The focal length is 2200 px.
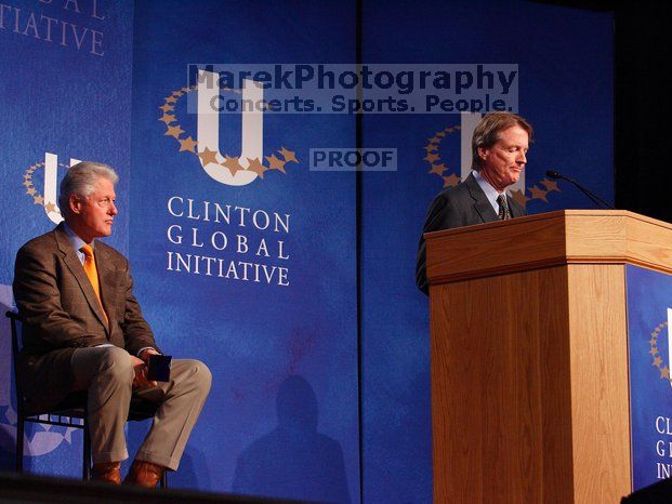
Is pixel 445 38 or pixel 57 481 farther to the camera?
pixel 445 38

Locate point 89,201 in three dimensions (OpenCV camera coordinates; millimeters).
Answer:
(-841, -172, 7518)

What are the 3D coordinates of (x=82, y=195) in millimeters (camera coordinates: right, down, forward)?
(-864, -194, 7522)

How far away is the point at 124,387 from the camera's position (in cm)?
673

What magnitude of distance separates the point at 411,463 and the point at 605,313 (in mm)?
4587

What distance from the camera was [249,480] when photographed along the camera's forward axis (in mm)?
9112

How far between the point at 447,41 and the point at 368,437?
195 cm

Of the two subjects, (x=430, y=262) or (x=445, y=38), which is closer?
(x=430, y=262)

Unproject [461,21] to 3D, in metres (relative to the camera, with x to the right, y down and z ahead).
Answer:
(0.59, -1.09, 10.42)

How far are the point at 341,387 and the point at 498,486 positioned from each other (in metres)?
4.32

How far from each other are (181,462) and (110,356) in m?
2.18

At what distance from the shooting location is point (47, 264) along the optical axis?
7.22 metres

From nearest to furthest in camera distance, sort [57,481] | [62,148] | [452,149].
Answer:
[57,481]
[62,148]
[452,149]

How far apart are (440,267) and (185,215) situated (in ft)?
11.5

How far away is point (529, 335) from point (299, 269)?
14.5 ft

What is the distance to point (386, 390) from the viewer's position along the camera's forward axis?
9.81 meters

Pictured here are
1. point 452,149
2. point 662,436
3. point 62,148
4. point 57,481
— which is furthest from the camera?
point 452,149

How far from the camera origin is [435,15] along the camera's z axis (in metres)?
10.4

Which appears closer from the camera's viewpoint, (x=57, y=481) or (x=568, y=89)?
(x=57, y=481)

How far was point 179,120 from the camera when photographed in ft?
30.6

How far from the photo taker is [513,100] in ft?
34.0

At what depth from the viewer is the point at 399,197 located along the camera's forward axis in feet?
33.2

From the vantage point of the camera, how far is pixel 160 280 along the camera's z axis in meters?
8.98
